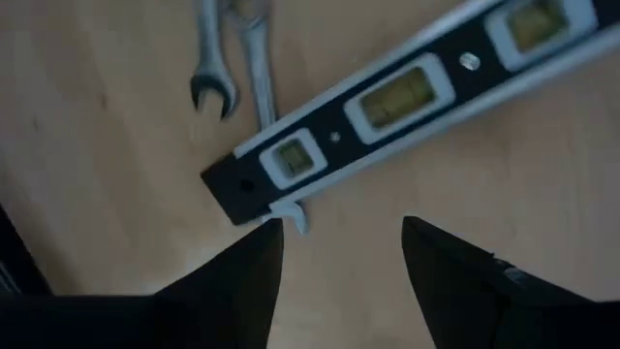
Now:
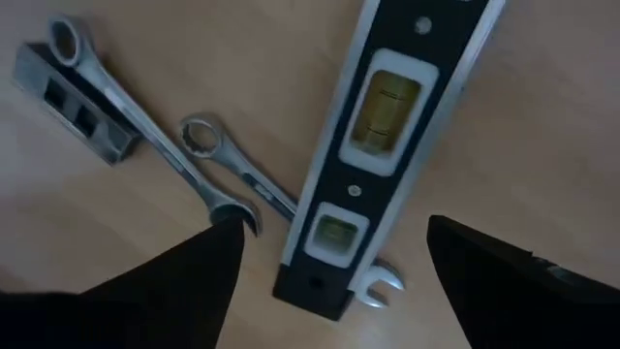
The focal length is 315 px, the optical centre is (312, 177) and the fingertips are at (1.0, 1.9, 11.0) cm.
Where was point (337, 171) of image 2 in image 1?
[333, 115]
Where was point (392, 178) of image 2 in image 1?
[367, 147]
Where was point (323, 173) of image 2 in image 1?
[322, 109]
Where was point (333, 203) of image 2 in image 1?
[312, 134]
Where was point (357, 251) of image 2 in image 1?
[300, 182]
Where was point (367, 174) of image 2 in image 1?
[352, 132]
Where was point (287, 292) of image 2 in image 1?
[214, 180]
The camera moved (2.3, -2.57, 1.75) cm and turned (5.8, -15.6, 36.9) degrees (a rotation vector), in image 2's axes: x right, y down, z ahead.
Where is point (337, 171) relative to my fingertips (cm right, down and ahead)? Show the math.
In image 1: (333, 115)
Lens distortion: small
Corrected for the turn = (333, 115) rotated by (-5.8, 15.6, -36.9) degrees = (382, 117)
Shift in y = 117 - 171 = -54 px
Pixels from centre = 117 - 177 = -60 px
Depth = (focal length * move down - pixels from centre * move ahead) / shift = (315 * (-2.57) - (-60) * 1.75) / (-54) = (-809.55 - (-105)) / (-54) = -704.55 / (-54) = 13.0 cm
Right of the camera = (x - centre x) * depth / focal length = (337 - 312) * 13.0 / 315 = 1.0 cm
Down from the camera = (y - centre y) * depth / focal length = (171 - 177) * 13.0 / 315 = -0.2 cm
Offset = (right, down, depth) - fingertips = (1.0, -0.2, 13.0) - (1.0, 1.9, 11.0) = (0.0, -2.1, 2.0) cm
Between the fingers? no
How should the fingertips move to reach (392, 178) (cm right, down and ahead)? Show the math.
In image 1: (367, 147)
Lens distortion: small
Corrected for the turn = (367, 147) rotated by (-5.8, 15.6, -36.9) degrees = (433, 119)
Shift in y = 119 - 178 = -59 px
Pixels from centre = 119 - 177 = -58 px
Depth = (focal length * move down - pixels from centre * move ahead) / shift = (315 * (-2.57) - (-58) * 1.75) / (-59) = (-809.55 - (-101.5)) / (-59) = -708.05 / (-59) = 12.0 cm
Right of the camera = (x - centre x) * depth / focal length = (392 - 312) * 12.0 / 315 = 3.0 cm
Down from the camera = (y - centre y) * depth / focal length = (178 - 177) * 12.0 / 315 = 0.0 cm
Offset = (right, down, depth) - fingertips = (3.0, 0.0, 12.0) - (1.0, 1.9, 11.0) = (2.0, -1.9, 1.0) cm
Between the fingers? no
